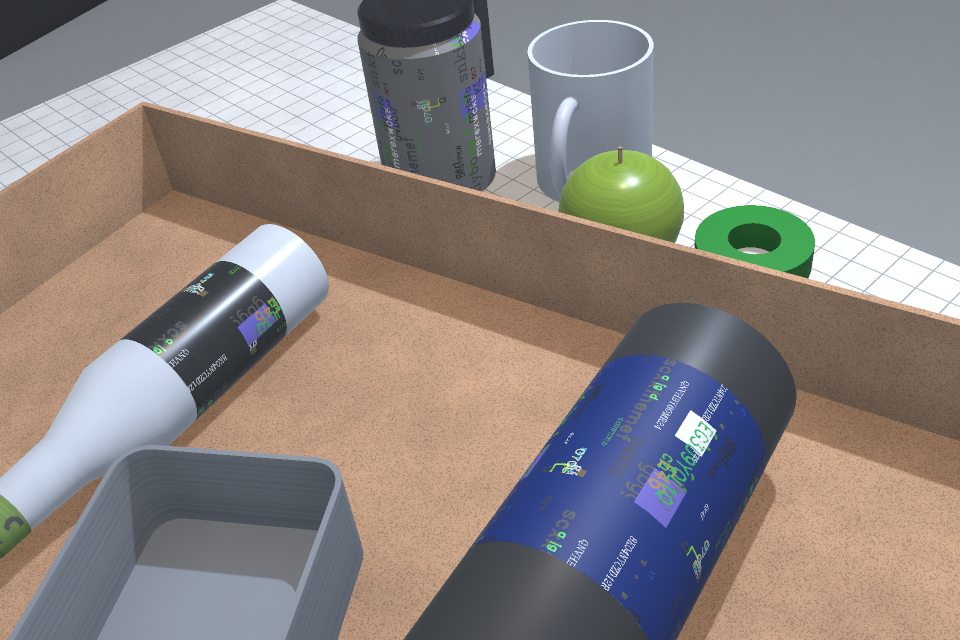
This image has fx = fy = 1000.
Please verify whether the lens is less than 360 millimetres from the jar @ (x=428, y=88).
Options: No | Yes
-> No
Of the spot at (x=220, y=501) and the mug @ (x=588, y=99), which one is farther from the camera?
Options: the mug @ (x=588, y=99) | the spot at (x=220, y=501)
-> the mug @ (x=588, y=99)
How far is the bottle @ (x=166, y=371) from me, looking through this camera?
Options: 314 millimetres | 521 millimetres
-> 521 millimetres
